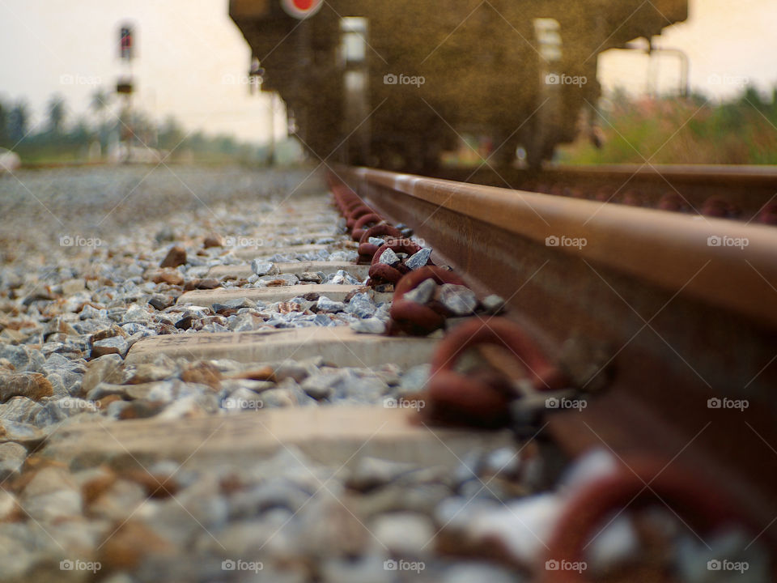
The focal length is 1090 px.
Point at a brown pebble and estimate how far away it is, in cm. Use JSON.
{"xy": [131, 546], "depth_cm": 68.1}
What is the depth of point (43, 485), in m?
0.76
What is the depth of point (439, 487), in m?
0.74
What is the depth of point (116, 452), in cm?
77.5
